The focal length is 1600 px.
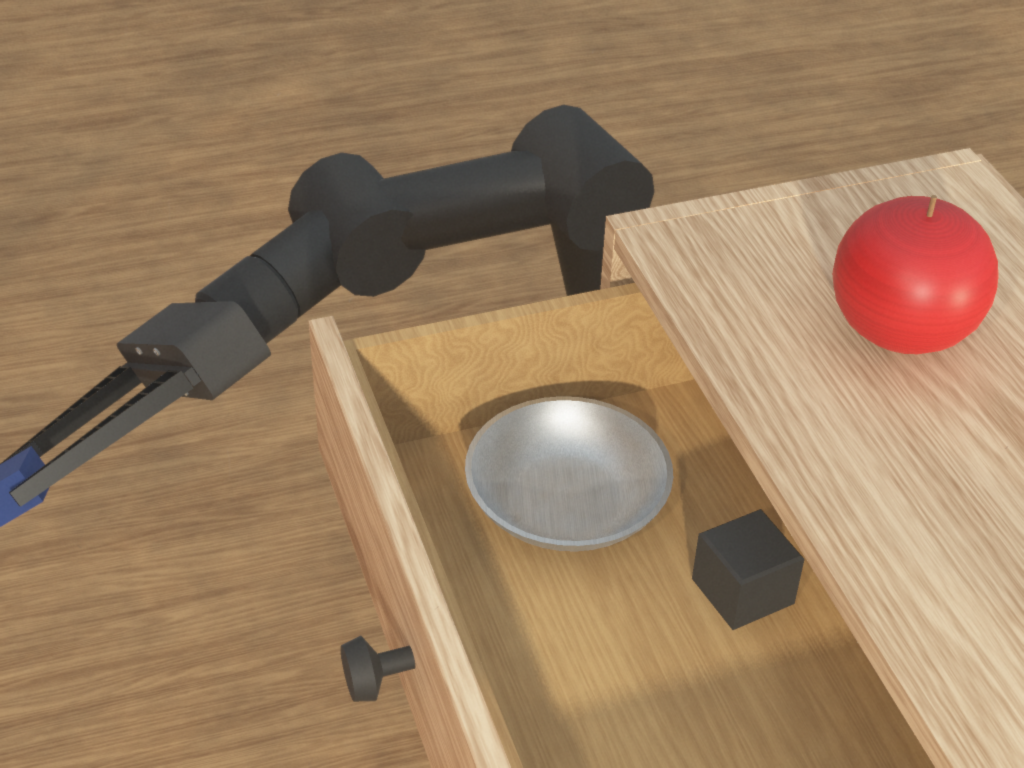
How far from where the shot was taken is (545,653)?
2.396 ft

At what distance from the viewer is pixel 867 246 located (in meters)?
0.704

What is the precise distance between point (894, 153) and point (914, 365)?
111.2 cm

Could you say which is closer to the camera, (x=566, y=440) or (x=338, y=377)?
(x=338, y=377)

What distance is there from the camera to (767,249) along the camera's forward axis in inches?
31.19

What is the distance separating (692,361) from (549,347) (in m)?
0.103

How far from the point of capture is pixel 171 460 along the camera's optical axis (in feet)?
4.625

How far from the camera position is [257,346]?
927mm

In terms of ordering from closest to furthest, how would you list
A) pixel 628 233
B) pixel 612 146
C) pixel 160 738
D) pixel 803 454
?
pixel 803 454 → pixel 628 233 → pixel 612 146 → pixel 160 738

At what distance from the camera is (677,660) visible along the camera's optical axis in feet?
2.393

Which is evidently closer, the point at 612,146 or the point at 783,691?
the point at 783,691

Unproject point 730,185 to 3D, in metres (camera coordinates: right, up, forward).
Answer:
(0.237, 0.215, 1.735)

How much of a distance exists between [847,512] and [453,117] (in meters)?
1.227

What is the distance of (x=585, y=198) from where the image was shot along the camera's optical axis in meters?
0.970

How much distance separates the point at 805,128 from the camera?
1820 mm

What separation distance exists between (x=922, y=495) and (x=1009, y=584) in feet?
0.178

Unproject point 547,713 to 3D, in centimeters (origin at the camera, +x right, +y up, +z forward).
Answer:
(1.6, -14.5, 70.6)
